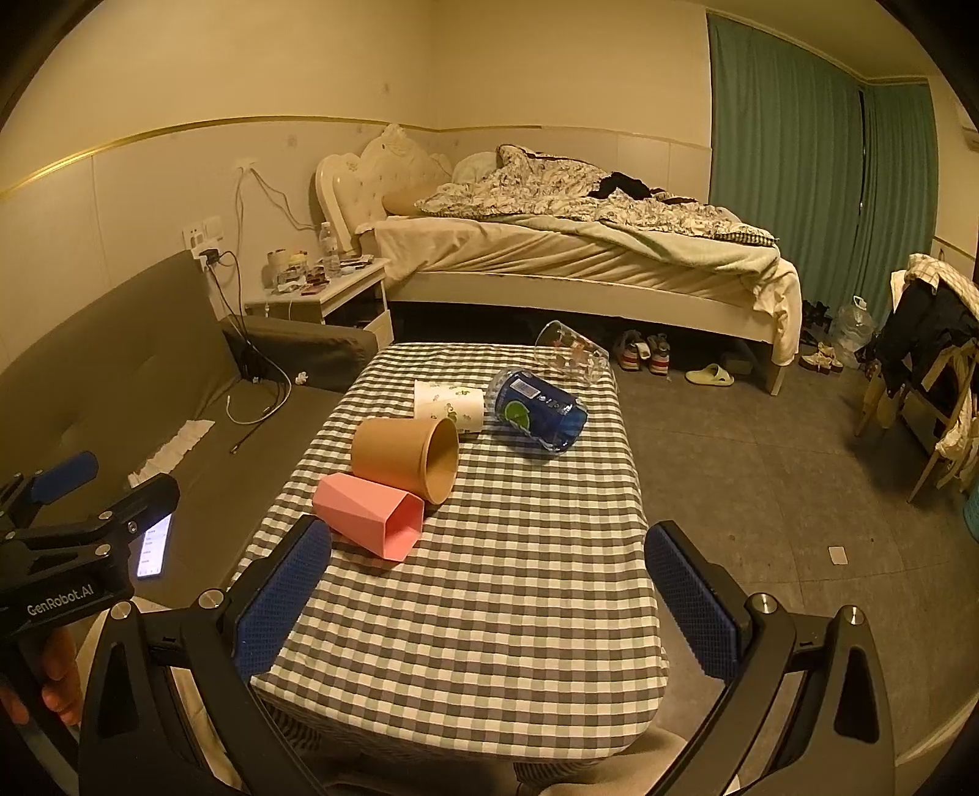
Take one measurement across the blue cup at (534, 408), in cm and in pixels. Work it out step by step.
Real span ≈ 6.4 cm
Edge pixels: (520, 432), (550, 384)
Apparent span = √((550 - 520)² + (432 - 384)²) = 57 px
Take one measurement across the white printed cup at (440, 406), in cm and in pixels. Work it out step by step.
Real span ≈ 8.2 cm
Edge pixels: (414, 403), (484, 413)
Apparent span = √((484 - 414)² + (413 - 403)²) = 71 px
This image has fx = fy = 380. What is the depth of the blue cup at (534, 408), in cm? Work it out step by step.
Depth = focal length × real span / apparent span = 380 × 6.4 / 57 = 42.7 cm
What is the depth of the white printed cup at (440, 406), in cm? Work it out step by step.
Depth = focal length × real span / apparent span = 380 × 8.2 / 71 = 43.9 cm
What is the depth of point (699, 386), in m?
1.464
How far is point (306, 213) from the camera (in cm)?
134.9
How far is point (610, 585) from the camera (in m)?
0.294
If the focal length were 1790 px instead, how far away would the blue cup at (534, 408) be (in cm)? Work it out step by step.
Depth = focal length × real span / apparent span = 1790 × 6.4 / 57 = 201.0 cm
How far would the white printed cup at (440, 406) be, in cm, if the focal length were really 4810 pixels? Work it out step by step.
Depth = focal length × real span / apparent span = 4810 × 8.2 / 71 = 555.5 cm
